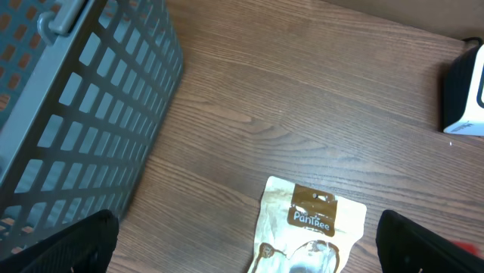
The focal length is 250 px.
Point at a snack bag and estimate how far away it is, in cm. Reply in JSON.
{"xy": [311, 221], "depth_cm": 36.3}
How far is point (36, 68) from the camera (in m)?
0.160
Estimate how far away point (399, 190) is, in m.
0.381
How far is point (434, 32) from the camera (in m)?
0.423
